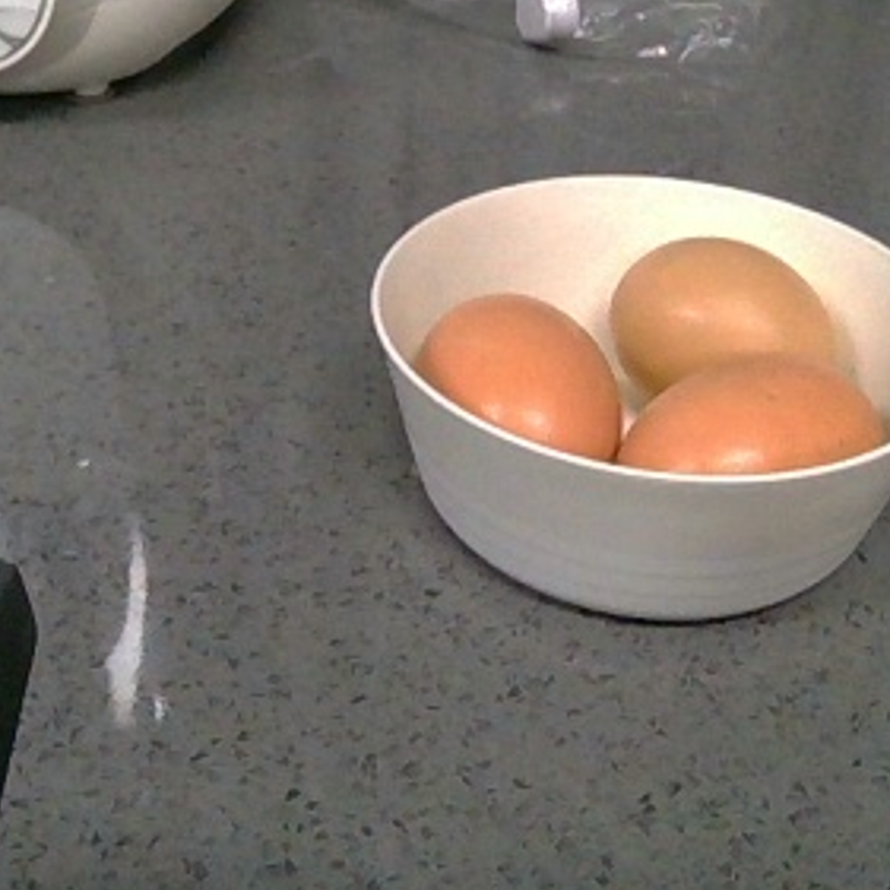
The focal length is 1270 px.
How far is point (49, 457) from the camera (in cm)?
28.8
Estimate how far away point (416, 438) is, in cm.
25.2
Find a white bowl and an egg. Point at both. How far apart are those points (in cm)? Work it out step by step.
White bowl: at (622, 540), depth ≈ 22.3 cm
Egg: at (517, 362), depth ≈ 24.9 cm
Difference in the image plane ≈ 3.5 cm
Depth difference = 24.9 − 22.3 = 2.6 cm
Distance = √(difference in the image plane² + depth difference²) = √(3.5² + 2.6²) = 4.4 cm
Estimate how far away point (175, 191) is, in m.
0.411
